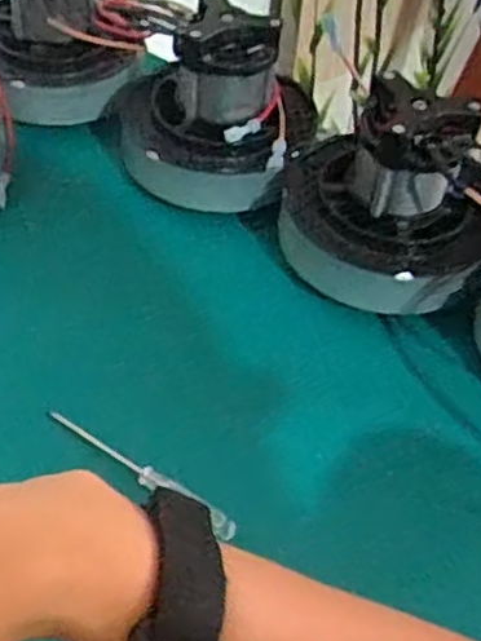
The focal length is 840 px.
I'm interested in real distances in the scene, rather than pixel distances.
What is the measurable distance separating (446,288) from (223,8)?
8.62 inches

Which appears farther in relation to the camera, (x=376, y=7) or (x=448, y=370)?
(x=376, y=7)

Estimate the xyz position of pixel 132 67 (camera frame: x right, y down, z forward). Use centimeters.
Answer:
(-7.8, -18.3, 60.7)

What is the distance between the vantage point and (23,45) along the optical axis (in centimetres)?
58.8

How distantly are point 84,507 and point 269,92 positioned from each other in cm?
37.2

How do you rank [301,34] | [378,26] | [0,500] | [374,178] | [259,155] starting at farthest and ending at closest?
[378,26], [301,34], [259,155], [374,178], [0,500]

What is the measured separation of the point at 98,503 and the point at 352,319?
0.940 ft

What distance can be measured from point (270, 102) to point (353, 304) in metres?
0.146

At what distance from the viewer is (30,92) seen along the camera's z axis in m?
0.574

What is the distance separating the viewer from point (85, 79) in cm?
59.7

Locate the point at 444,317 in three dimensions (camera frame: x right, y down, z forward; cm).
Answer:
(11.7, -0.2, 49.5)

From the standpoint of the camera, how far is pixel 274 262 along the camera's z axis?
52.8cm

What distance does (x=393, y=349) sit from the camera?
1.633 feet

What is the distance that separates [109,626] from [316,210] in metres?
0.324

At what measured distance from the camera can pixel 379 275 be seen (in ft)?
1.578

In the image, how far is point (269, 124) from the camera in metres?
0.540

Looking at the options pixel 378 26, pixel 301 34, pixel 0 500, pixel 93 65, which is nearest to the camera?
pixel 0 500

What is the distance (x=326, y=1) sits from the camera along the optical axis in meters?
0.987

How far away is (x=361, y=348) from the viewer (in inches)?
20.00

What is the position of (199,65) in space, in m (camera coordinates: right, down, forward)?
(-0.025, -0.155, 0.514)

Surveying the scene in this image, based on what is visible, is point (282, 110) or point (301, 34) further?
point (301, 34)

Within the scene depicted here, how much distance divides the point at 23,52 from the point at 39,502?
0.434m

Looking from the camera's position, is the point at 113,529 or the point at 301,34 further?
the point at 301,34
